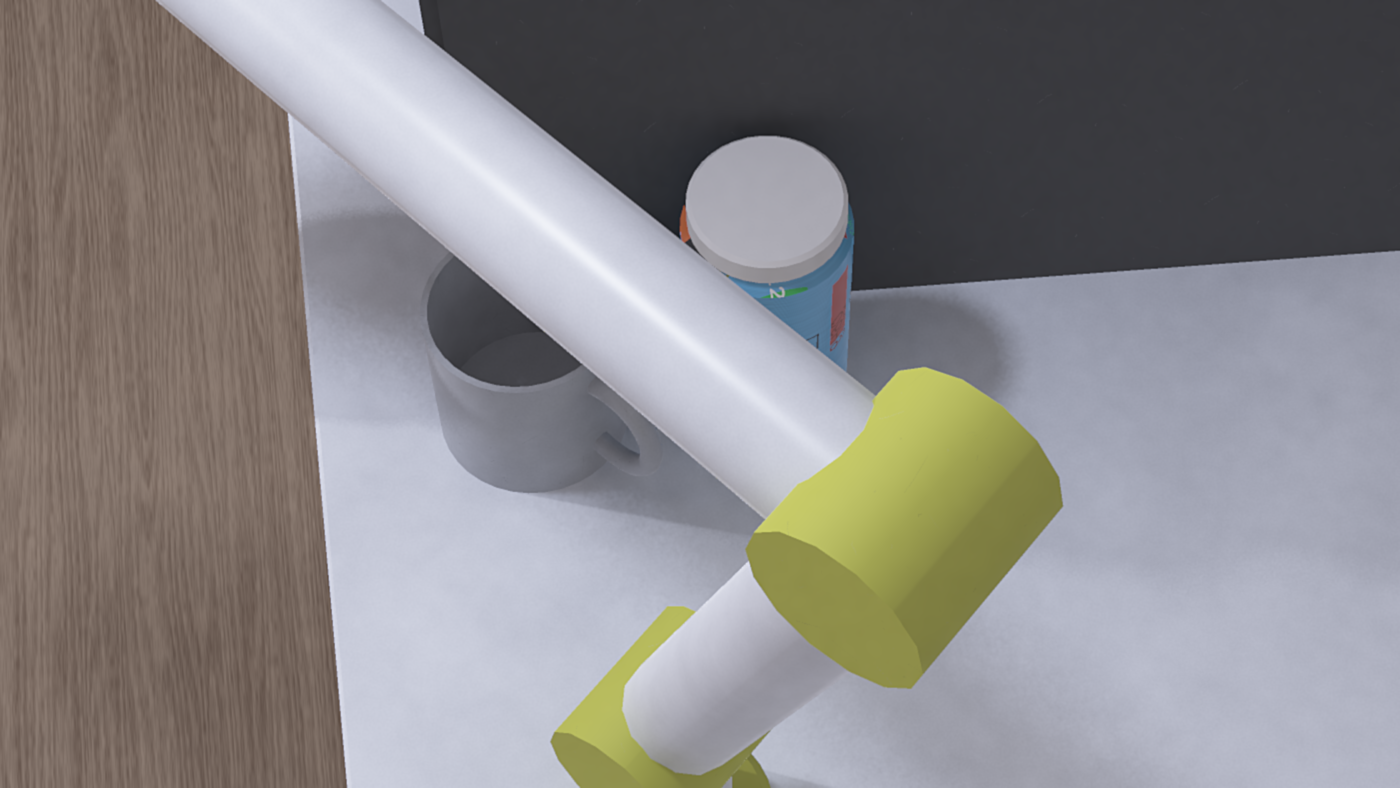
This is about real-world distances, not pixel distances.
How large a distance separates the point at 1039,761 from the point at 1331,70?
1.050ft

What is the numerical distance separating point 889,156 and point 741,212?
92 mm

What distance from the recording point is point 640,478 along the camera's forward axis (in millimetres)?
1207

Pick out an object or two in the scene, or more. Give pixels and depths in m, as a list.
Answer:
- mug (527, 419): 1.149 m

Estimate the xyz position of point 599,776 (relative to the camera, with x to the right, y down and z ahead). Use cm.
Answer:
(-3.8, 14.4, 100.2)

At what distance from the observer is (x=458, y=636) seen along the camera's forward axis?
1.167m

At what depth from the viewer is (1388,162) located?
1.201 m

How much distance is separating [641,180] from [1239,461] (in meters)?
0.299

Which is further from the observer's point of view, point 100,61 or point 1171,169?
point 100,61

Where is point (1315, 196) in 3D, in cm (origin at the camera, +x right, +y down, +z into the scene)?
(28.1, -9.0, 121.9)

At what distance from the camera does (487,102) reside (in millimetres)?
831

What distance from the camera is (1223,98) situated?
3.775 ft

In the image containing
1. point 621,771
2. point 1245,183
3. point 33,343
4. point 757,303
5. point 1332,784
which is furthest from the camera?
point 33,343

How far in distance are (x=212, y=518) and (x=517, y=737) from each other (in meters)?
0.962

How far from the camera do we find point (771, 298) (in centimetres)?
111.2

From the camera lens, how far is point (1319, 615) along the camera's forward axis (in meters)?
1.165

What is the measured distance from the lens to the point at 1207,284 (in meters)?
1.256

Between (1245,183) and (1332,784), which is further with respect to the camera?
(1245,183)
